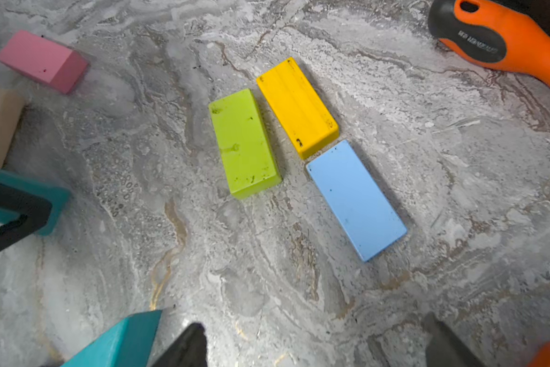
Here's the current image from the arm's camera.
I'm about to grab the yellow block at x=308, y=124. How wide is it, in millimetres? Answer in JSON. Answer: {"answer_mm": 28}
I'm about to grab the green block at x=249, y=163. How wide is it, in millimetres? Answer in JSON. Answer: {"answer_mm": 30}
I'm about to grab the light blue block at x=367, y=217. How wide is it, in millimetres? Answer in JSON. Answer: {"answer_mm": 28}
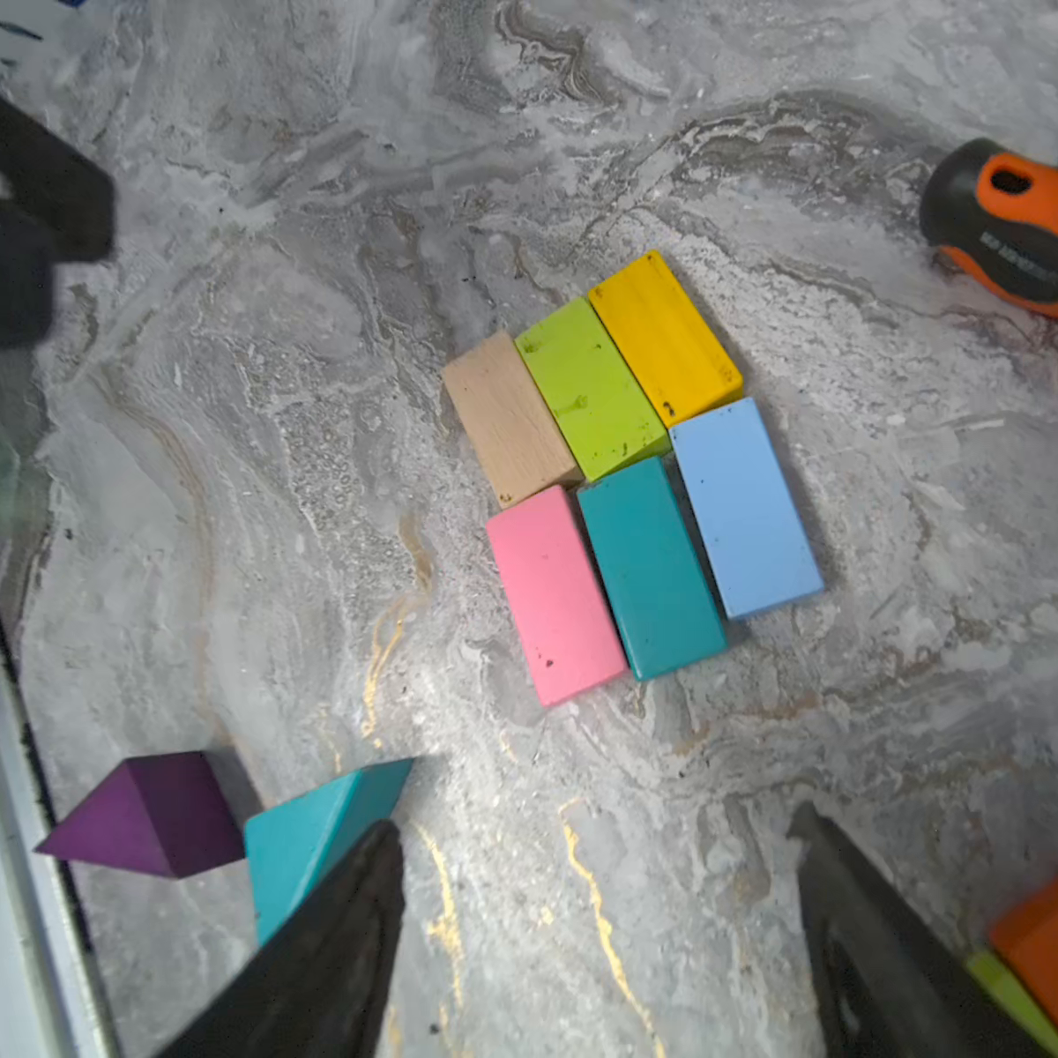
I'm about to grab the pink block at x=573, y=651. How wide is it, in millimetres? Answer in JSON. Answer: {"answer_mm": 24}
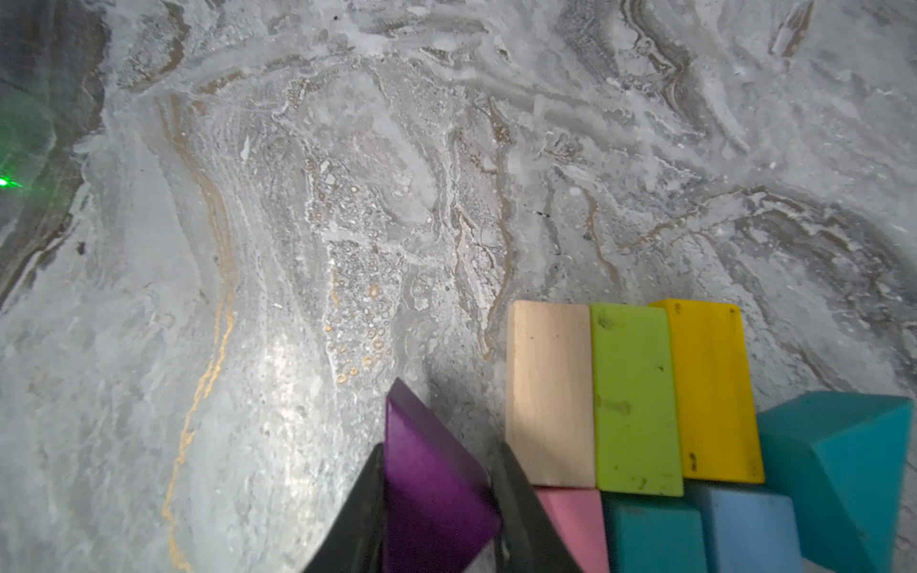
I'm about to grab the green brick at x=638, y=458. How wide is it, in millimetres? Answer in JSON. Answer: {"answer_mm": 30}
